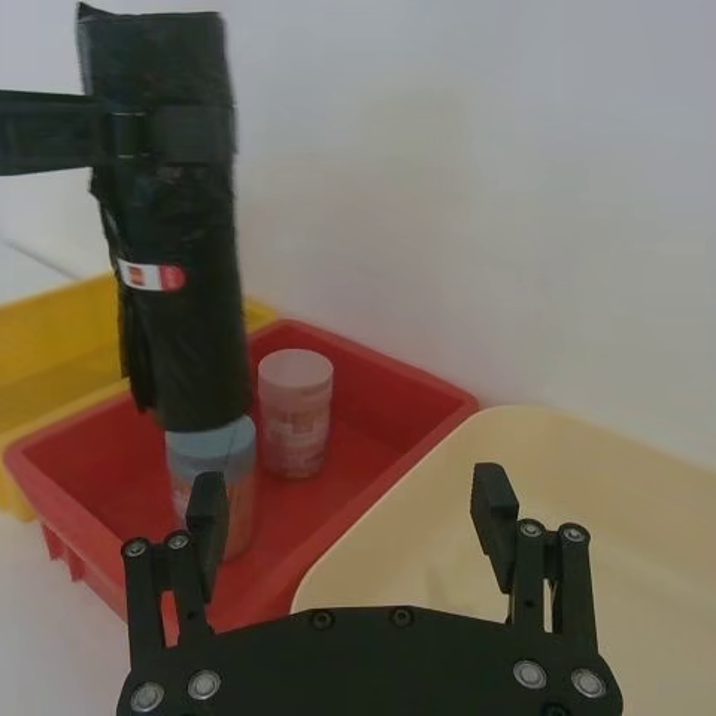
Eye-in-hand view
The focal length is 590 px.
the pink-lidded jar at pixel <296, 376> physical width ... 4.6 centimetres
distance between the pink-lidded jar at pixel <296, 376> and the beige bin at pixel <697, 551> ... 26.3 centimetres
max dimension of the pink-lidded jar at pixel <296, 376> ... 8.9 centimetres
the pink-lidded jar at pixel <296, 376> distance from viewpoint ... 38.3 centimetres
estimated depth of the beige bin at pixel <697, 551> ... 34.4 centimetres
